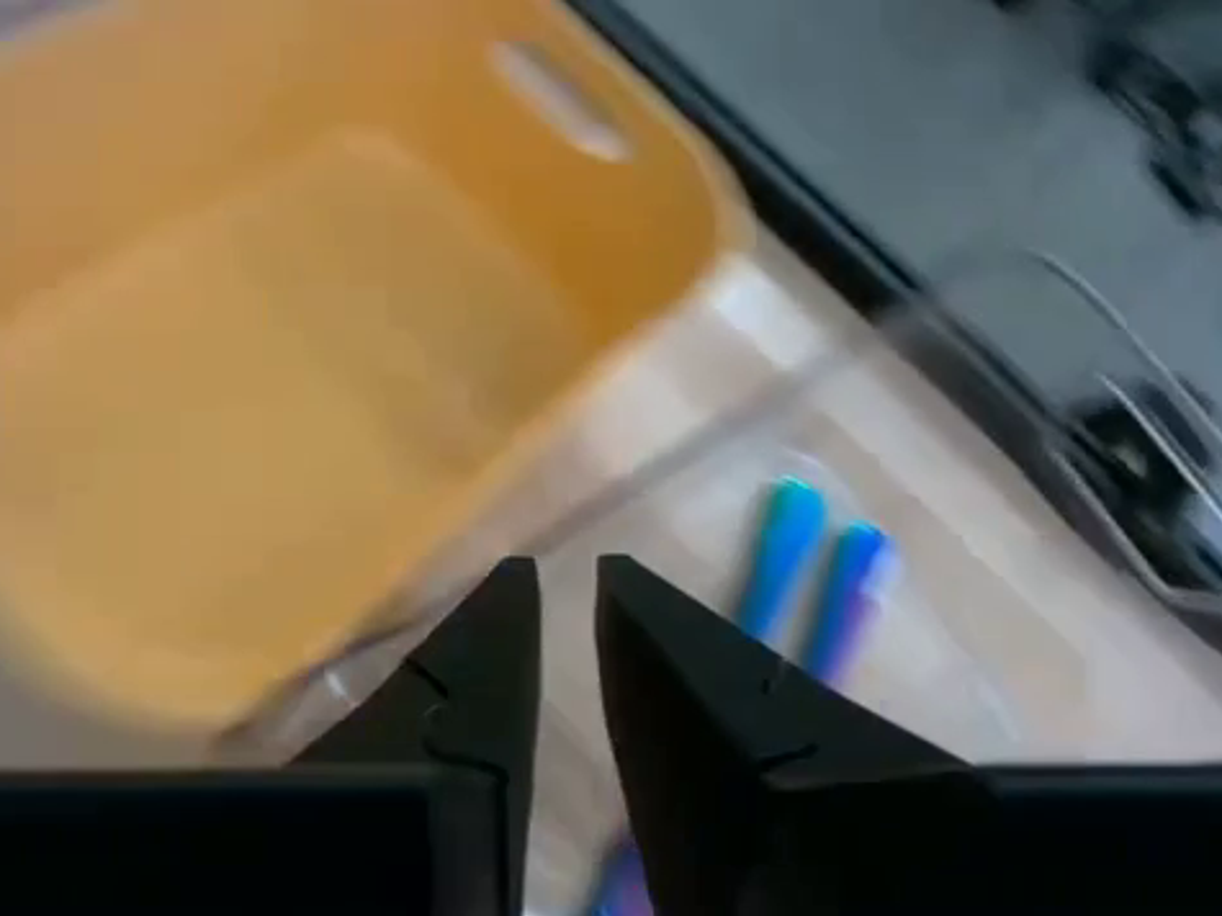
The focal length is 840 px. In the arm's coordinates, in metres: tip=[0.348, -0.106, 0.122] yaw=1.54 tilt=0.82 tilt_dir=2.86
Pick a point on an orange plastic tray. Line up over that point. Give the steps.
Orange plastic tray: at (191, 279)
Spot straight below the gripper: (413, 729)
Gap right in the picture ≈ -0.076 m
Gap up in the picture ≈ 0.127 m
Picture right, in the arm's axes = (cos(yaw), sin(yaw)) = (cos(1.54), sin(1.54)) = (0.031, 1.000)
Picture up, in the arm's axes = (-sin(yaw), cos(yaw)) = (-1.000, 0.031)
Move = gap right × picture right + gap up × picture up = -0.076 × (0.031, 1.000) + 0.127 × (-1.000, 0.031) = (-0.129, -0.072) m
Target = tip + move = (0.348, -0.106) + (-0.129, -0.072) = (0.219, -0.178) m
Distance to move = √((-0.129)² + (-0.072)²) = 0.148 m
Lined up before moving (within 0.02 m)? 0.148 ≥ 0.02, so no
